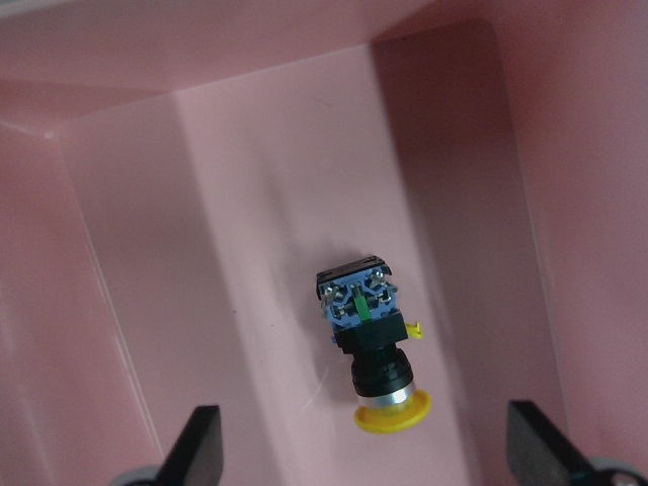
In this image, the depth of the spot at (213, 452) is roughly 13.6 cm.
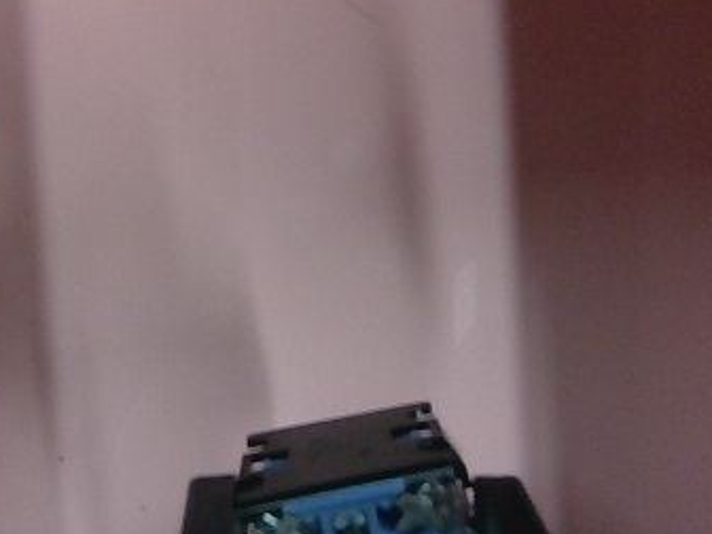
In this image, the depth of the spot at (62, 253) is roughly 19.7 cm.
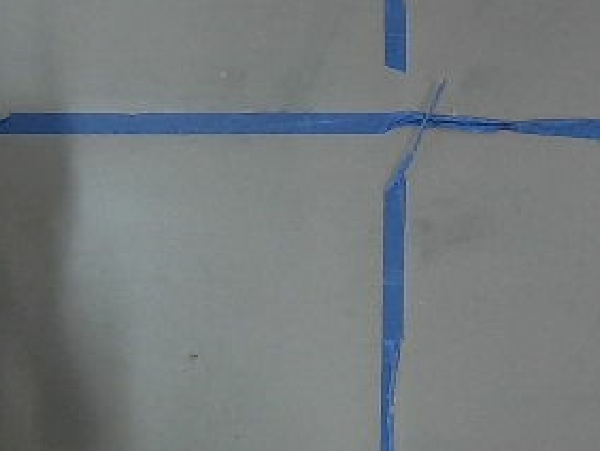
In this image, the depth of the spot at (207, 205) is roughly 44.7 cm.
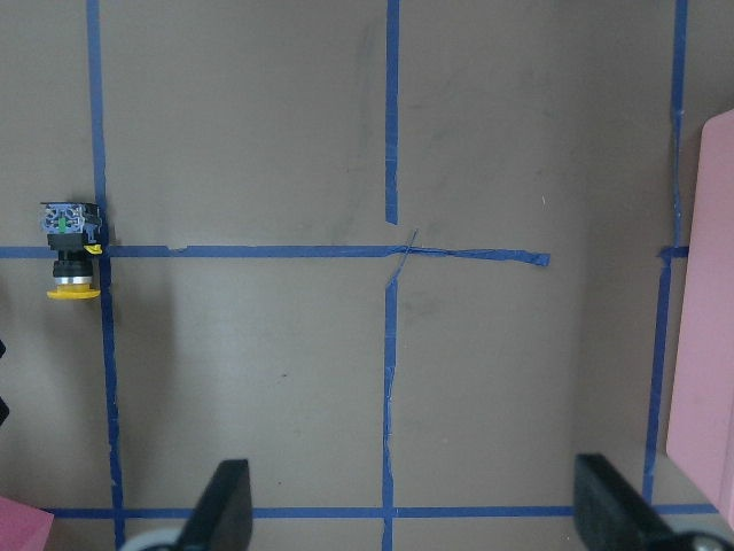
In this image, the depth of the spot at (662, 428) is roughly 47.2 cm.
